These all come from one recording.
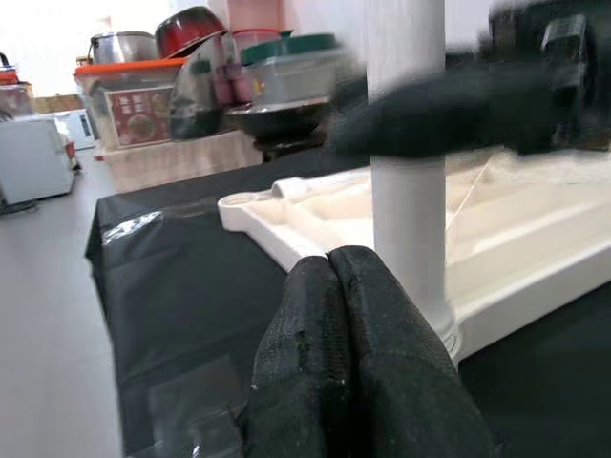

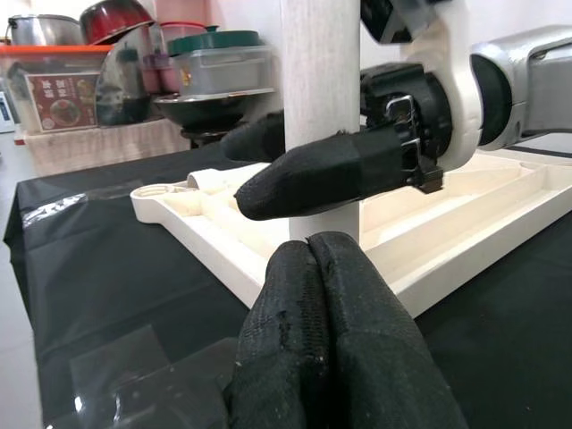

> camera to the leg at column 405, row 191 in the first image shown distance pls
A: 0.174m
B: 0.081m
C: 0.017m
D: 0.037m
A
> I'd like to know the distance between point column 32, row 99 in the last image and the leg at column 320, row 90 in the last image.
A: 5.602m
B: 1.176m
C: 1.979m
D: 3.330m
B
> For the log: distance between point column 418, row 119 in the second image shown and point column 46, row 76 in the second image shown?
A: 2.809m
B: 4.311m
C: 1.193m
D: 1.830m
C
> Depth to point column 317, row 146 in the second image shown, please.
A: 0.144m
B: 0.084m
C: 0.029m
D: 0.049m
A
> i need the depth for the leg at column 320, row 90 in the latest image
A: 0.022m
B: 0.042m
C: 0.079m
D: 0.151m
D
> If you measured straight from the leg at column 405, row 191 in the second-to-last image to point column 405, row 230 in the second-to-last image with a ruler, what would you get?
0.019m
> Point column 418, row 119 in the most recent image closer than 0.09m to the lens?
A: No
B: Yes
A
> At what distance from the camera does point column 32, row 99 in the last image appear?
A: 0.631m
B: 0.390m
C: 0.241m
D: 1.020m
D
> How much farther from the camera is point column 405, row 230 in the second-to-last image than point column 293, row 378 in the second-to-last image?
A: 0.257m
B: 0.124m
B
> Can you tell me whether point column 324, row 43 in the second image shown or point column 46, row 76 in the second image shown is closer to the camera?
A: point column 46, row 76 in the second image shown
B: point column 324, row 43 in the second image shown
B
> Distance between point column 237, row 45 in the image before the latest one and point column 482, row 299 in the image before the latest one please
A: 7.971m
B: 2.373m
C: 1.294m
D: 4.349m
C
